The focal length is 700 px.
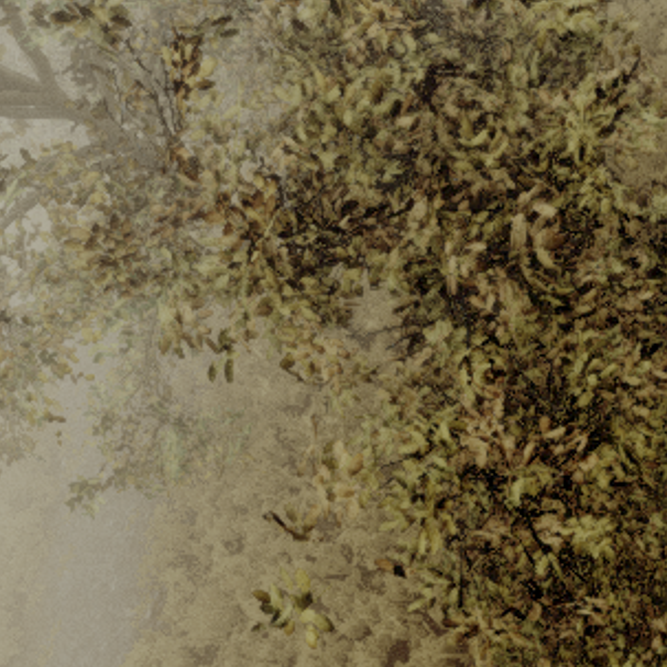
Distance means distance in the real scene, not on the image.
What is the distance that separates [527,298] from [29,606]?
13666 mm

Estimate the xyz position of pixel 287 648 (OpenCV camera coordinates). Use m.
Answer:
(-0.51, 3.92, 8.96)

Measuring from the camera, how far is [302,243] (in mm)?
4276

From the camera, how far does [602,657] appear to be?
12.9 feet

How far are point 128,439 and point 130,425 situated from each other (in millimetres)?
191

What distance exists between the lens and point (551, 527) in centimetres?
342

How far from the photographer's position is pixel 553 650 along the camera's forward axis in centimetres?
415

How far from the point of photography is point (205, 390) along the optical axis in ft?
46.6

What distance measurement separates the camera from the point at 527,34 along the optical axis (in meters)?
6.36

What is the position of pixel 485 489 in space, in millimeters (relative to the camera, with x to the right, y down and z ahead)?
(882, 884, 3913)

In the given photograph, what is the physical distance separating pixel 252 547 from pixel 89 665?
3940mm

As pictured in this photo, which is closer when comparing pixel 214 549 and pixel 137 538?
pixel 214 549

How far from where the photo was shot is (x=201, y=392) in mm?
14373

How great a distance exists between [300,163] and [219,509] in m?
8.57

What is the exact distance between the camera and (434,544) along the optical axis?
9.03ft

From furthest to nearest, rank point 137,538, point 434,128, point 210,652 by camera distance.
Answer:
point 137,538
point 210,652
point 434,128

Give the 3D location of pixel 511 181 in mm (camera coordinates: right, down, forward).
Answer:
(1109, -928, 4179)

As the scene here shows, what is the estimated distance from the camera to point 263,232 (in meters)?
4.00

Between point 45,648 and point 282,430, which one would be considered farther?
point 45,648

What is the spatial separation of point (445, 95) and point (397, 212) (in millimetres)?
1143

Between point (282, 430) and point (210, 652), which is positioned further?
point (282, 430)

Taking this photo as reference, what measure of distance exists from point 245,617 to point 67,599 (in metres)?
5.18

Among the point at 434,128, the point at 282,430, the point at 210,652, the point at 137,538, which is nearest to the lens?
the point at 434,128
